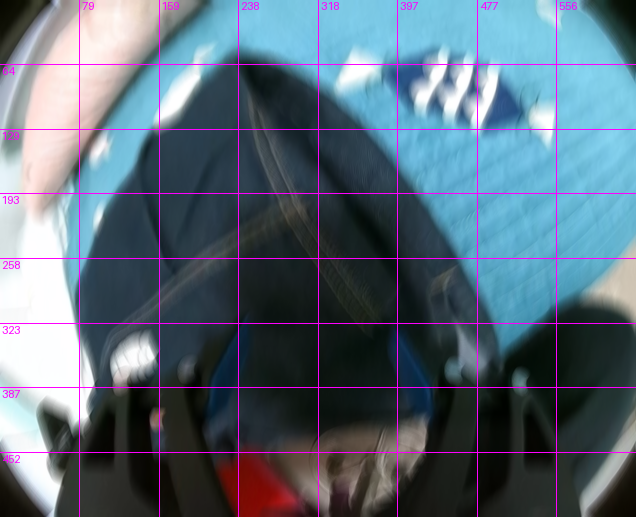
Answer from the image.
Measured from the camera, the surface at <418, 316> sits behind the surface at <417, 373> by 0.045 metres.
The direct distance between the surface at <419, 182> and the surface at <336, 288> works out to 0.083 metres.
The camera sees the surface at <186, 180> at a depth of 0.162 metres.
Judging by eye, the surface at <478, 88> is 0.119 metres from the camera.
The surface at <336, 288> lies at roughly 0.130 metres from the camera.
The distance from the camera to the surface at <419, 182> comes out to 0.137 metres.
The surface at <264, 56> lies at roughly 0.170 metres from the camera.
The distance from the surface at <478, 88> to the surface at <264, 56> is 0.190 metres.
